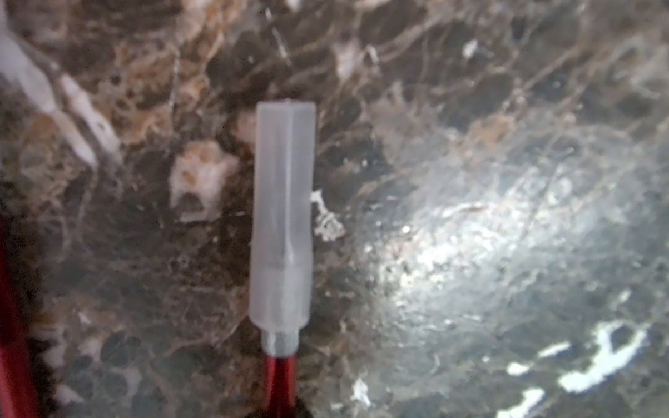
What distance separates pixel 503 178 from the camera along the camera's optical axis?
8.2 centimetres

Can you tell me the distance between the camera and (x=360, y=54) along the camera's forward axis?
7.1 centimetres

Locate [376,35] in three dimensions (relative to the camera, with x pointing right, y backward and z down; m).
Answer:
(0.007, -0.071, -0.029)

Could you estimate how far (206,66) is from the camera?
0.222ft

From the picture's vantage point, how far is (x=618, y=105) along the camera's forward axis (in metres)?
0.081

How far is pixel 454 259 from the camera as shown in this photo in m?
0.086

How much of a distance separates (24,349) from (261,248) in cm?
5.9

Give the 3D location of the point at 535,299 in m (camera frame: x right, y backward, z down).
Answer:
(0.044, -0.092, 0.019)

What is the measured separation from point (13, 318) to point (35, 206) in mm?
23

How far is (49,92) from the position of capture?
6.4 cm

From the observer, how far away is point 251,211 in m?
0.076

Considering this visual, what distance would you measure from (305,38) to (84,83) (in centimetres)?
4.2

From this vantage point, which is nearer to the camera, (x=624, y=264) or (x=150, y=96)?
(x=150, y=96)

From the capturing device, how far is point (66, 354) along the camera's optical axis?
80 mm

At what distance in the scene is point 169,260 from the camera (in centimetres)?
7.7

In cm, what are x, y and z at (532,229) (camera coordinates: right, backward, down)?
(4.1, -8.7, 0.4)

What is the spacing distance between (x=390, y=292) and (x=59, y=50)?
3.17 inches

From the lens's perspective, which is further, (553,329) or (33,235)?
(553,329)

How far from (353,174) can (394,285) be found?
0.085 feet

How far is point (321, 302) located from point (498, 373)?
47 mm
